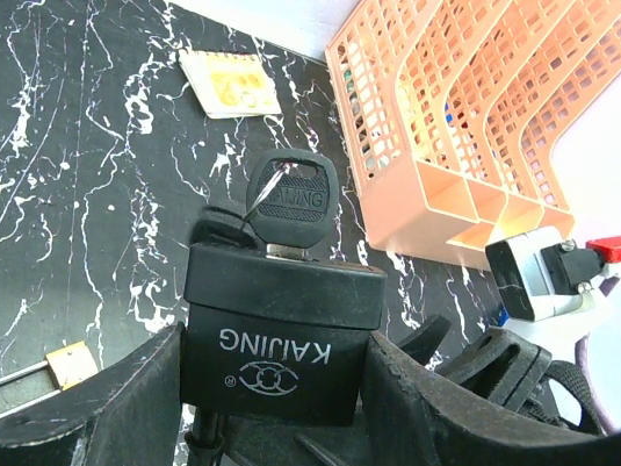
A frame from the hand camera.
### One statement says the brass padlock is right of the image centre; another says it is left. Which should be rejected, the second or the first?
the first

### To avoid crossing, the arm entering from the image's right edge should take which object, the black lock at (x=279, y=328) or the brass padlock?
the black lock

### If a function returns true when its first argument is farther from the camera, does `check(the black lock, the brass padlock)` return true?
no

